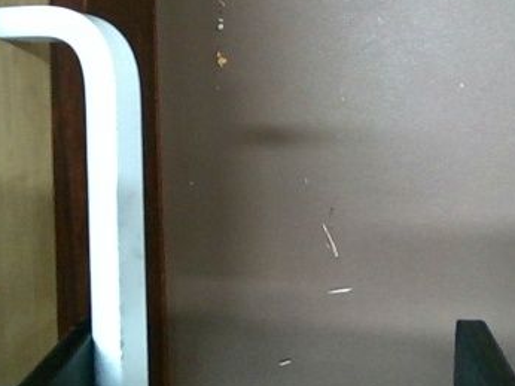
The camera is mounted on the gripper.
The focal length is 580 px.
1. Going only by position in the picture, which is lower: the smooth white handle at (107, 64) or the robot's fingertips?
the robot's fingertips
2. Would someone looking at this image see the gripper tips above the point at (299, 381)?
yes
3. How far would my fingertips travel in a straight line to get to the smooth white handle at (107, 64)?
approximately 8.9 centimeters
